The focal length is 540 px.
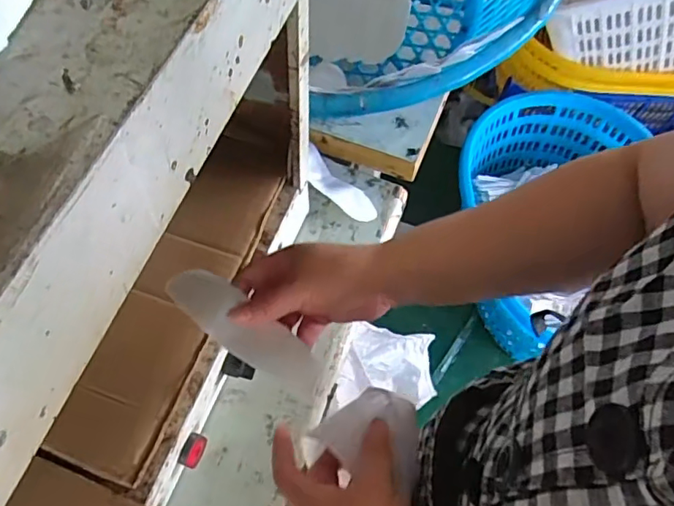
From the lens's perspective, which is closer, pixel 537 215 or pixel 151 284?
pixel 537 215

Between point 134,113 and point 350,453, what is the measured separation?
26.6cm

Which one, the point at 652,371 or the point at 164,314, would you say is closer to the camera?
the point at 652,371

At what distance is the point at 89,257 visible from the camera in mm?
216

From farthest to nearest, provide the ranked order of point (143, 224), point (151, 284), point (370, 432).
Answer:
point (151, 284)
point (370, 432)
point (143, 224)

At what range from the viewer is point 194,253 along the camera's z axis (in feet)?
1.655

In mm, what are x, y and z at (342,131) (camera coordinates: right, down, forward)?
(7, -146, 649)

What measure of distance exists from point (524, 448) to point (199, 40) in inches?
8.96

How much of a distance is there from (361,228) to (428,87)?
0.607 ft

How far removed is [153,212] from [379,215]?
0.414 meters

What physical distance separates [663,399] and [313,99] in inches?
15.69

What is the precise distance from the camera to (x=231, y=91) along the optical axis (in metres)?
0.296

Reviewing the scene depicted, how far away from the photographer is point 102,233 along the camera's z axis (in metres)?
0.219

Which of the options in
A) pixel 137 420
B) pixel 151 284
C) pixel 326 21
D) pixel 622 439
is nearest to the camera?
pixel 622 439

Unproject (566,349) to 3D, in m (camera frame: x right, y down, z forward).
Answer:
(0.101, 0.043, 0.237)

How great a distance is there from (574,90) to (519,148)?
0.185 m

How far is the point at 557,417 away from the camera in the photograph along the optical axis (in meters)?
0.221

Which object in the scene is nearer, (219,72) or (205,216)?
(219,72)

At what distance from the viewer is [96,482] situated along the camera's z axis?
0.412 metres

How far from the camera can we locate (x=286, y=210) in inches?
21.51

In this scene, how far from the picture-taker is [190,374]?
46.0cm

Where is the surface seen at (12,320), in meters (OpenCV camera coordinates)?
(-0.109, 0.023, 0.182)

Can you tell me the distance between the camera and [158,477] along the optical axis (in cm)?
43.0
